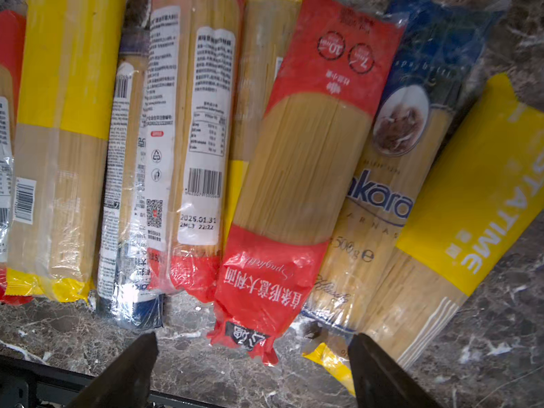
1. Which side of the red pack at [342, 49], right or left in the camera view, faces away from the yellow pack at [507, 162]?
Left.
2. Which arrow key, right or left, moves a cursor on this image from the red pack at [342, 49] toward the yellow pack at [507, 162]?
Right.
